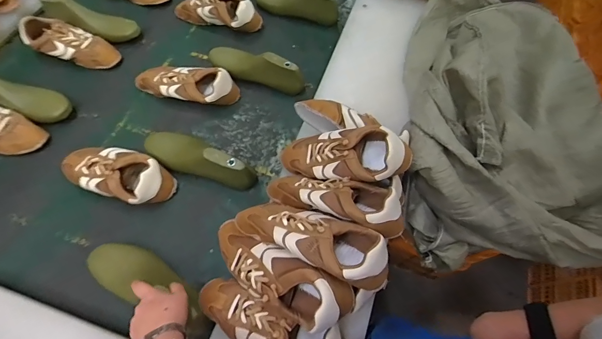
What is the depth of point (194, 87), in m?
0.768
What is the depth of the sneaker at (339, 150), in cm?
61.1
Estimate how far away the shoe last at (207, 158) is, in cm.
69.5
